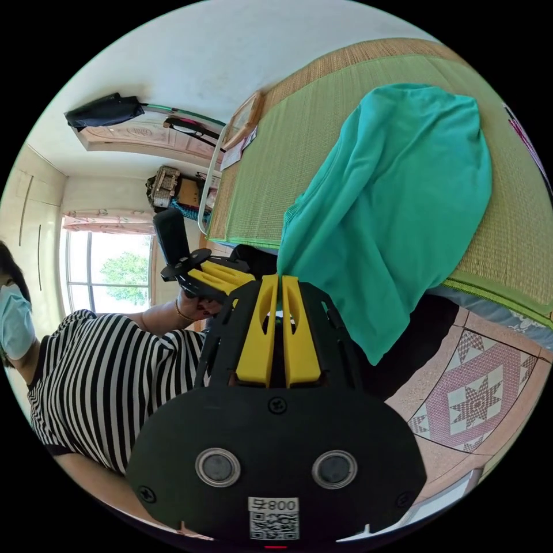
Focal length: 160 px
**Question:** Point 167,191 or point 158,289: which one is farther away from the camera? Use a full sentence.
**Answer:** Depth comparison of point 167,191 and point 158,289: the farther is point 158,289.

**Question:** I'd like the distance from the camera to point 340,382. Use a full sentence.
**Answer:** From the lens, point 340,382 is about 0.055m away.

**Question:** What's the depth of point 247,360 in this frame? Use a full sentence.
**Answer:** From the lens, point 247,360 is about 0.065m away.

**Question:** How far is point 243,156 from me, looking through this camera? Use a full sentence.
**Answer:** The depth at point 243,156 is 0.805m.

